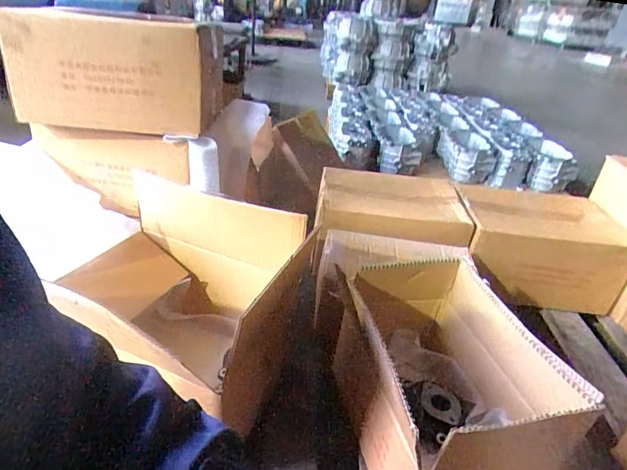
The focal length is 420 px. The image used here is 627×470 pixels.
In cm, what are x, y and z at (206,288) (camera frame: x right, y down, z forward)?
(-22.3, 11.2, 86.2)

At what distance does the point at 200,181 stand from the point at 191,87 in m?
0.241

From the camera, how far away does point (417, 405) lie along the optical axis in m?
0.751

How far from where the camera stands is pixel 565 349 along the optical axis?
41.16 inches

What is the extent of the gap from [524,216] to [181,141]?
0.840 metres

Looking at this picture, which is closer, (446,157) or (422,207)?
(422,207)

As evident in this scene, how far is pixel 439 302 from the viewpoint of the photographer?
82.2cm

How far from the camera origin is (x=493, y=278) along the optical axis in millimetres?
1080

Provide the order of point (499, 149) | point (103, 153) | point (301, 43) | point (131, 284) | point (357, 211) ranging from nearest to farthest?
point (131, 284)
point (103, 153)
point (357, 211)
point (499, 149)
point (301, 43)

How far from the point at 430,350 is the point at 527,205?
0.532m

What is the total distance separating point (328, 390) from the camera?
0.735m

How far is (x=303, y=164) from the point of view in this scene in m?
1.700

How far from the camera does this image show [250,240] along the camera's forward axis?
75.6 cm

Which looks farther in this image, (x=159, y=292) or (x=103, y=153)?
(x=103, y=153)

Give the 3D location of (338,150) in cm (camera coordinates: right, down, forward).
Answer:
(9.4, -32.6, 163.7)

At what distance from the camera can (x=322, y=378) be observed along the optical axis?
0.731 meters

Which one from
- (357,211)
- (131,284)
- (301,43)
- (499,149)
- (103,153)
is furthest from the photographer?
(301,43)

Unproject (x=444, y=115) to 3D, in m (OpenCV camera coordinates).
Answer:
(0.585, -0.540, 1.949)

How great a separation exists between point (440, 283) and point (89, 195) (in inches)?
28.45

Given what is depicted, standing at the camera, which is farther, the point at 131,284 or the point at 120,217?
the point at 120,217

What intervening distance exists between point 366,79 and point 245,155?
166.0cm

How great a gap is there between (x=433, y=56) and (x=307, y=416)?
244.0 cm

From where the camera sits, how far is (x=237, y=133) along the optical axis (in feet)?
3.317
